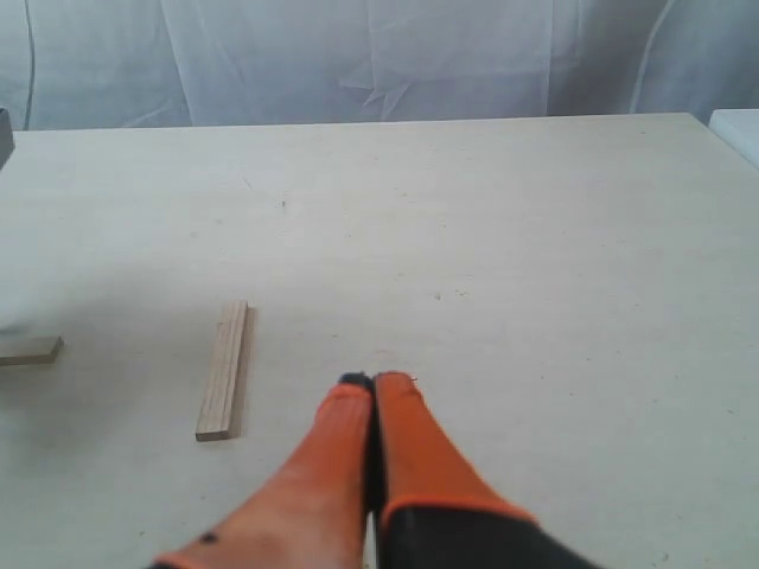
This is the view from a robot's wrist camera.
- What is the depth gap between the gripper fingertips and the wooden stick at pixel column 225, row 390, along the approach direction only in centimetres? Just the number.
= 18.8
- Please say if the wooden stick at pixel column 225, row 390 is on the left or right of the tool.
= left
